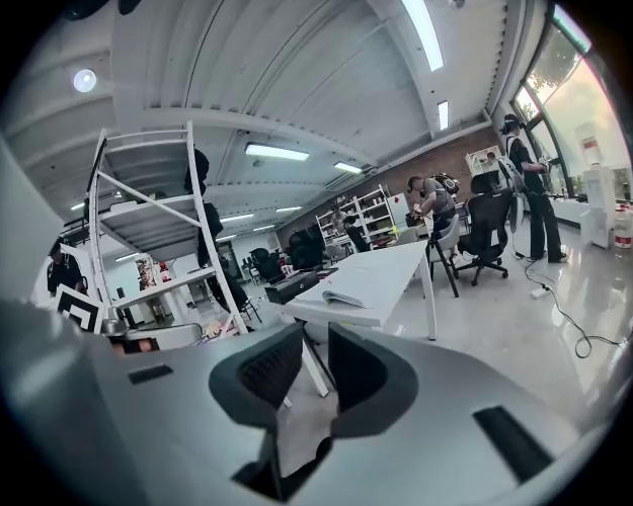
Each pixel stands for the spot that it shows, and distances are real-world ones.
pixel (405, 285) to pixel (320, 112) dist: 9 ft
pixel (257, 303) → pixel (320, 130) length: 13 ft
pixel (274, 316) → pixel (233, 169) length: 10 ft
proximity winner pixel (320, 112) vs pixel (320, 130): pixel (320, 112)
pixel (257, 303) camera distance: 11 ft
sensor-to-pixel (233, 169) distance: 8 ft
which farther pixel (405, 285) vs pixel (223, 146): pixel (223, 146)
